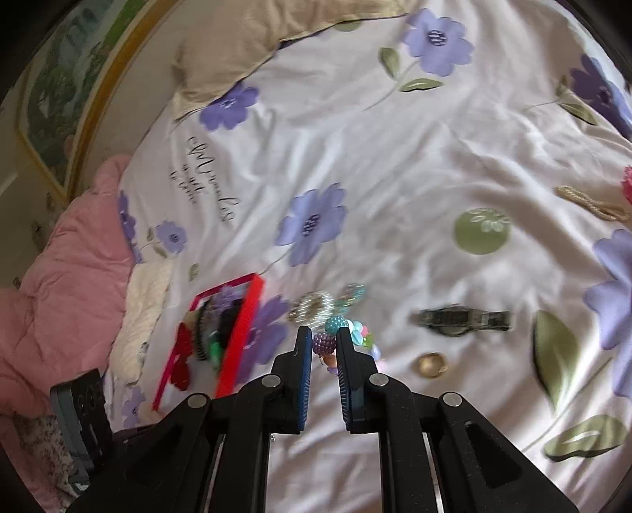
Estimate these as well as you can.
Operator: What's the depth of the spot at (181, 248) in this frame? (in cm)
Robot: 72.3 centimeters
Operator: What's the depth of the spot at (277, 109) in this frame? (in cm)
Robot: 43.8 centimeters
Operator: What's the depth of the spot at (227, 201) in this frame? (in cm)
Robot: 55.9 centimeters
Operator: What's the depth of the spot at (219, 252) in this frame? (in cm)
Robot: 56.2 centimeters
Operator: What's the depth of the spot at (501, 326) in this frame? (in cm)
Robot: 15.6 centimeters
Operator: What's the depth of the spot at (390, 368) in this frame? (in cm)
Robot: 19.9 centimeters
